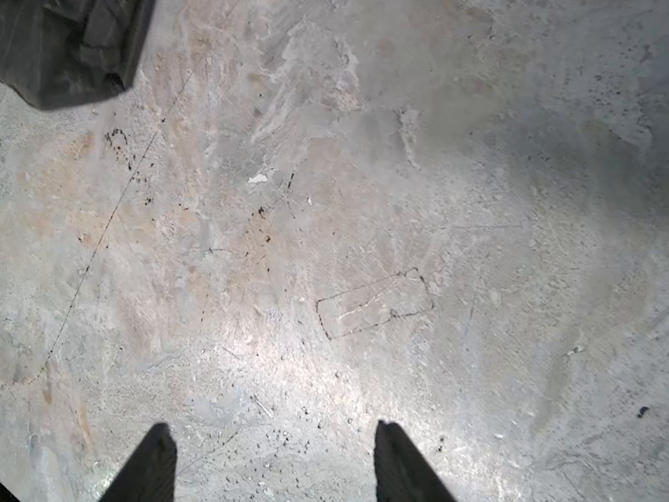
[request] Pick the nearer of point (342,309) and point (559,319).
[reply] point (559,319)
[request] What's the distance to point (533,307) from the camera position? (in centimetres) Digits only.
[reply] 18.7
[request] How far does the camera sit from point (199,451)? (in centimetres) Digits only.
[reply] 25.7
[request] How far off is point (9,237) from whoever took this picture? (in centimetres) Digits only.
[reply] 30.2
